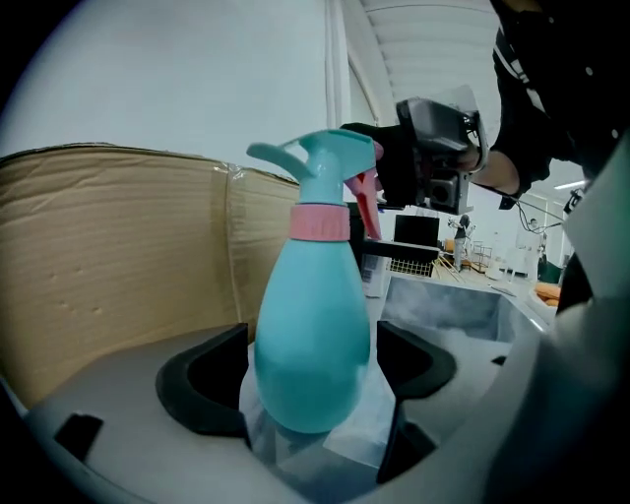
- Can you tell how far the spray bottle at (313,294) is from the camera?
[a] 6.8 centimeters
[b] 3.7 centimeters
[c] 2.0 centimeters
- a
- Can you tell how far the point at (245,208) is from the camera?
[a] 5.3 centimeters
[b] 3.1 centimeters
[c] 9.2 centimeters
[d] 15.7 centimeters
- d
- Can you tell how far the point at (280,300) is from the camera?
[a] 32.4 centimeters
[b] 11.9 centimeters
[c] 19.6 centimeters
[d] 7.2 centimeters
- d
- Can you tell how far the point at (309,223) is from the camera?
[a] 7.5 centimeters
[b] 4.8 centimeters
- a
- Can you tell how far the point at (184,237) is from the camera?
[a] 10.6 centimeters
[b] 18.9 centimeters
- a
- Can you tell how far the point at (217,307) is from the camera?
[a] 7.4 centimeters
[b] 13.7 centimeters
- b
